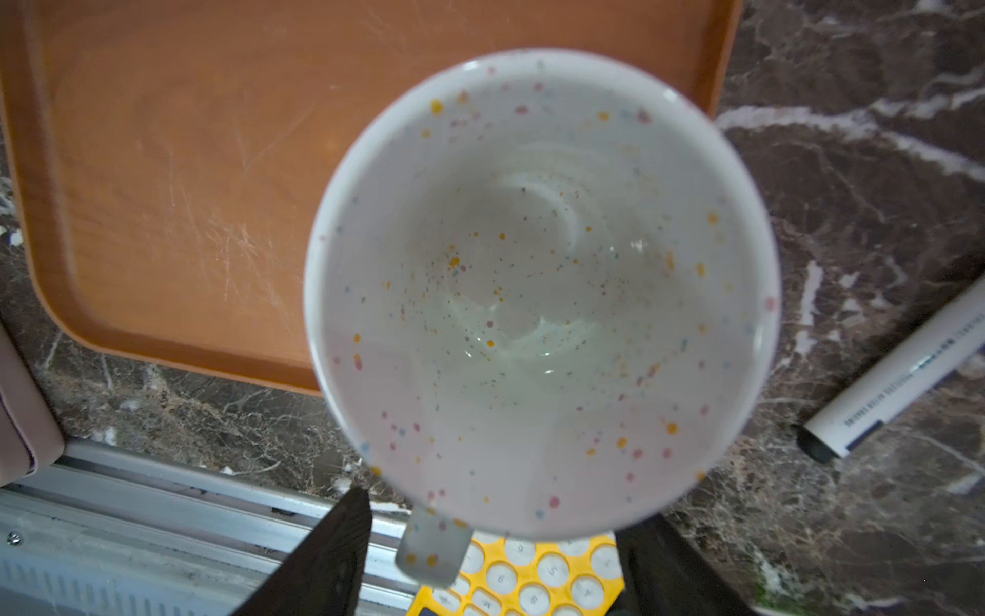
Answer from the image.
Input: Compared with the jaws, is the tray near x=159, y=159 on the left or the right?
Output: Left!
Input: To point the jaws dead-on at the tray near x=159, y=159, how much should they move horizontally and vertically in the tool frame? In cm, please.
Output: It's 15.6 centimeters to the left and 7.3 centimeters up.
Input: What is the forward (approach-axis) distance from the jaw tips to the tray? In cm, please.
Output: 11.8 centimeters or so.
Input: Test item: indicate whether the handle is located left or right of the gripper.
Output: The answer is left.
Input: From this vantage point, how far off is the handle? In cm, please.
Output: Depth: 9.0 centimeters.
